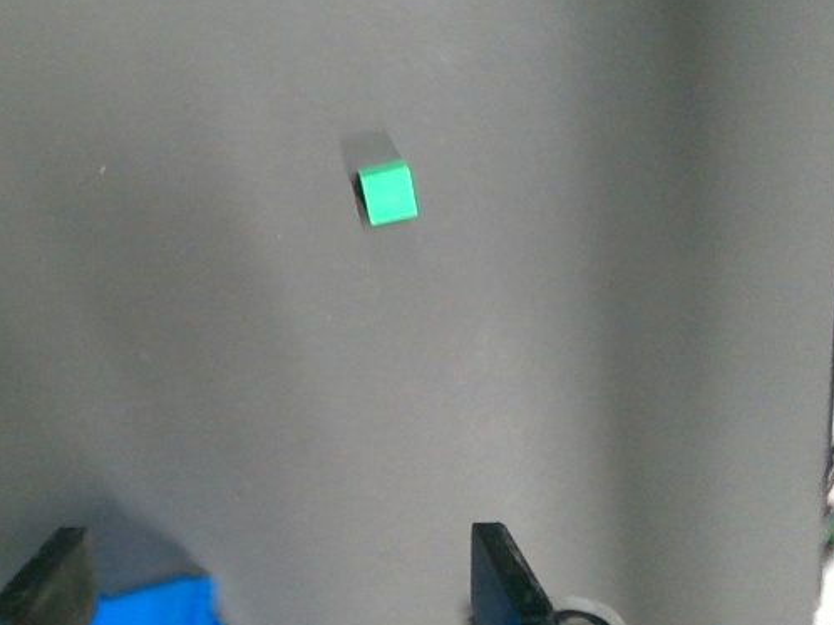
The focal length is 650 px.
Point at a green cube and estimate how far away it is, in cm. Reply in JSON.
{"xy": [384, 181], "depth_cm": 46.8}
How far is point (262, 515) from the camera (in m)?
0.625
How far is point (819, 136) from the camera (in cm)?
48.8
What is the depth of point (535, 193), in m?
0.504
